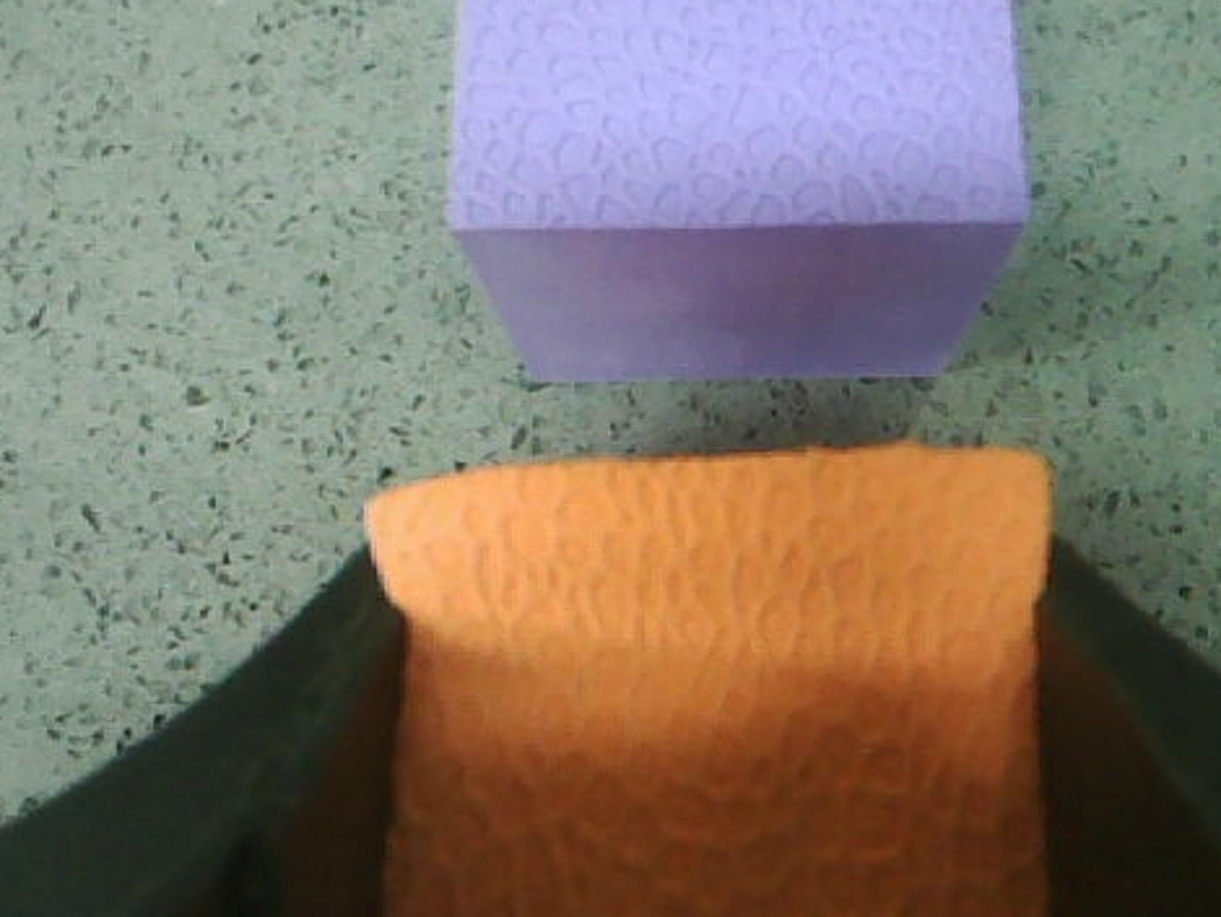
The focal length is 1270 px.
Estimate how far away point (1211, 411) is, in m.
0.184
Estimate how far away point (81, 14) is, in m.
0.209
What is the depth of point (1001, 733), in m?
0.098
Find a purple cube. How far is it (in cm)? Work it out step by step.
Location: (741, 162)
Opposite edges: (458, 68), (1014, 68)
Apparent span = 1014 - 458 = 556 px
Actual span ~ 5.9 cm
Depth = focal length * actual span / apparent span = 1270 * 5.9 / 556 = 13.5 cm
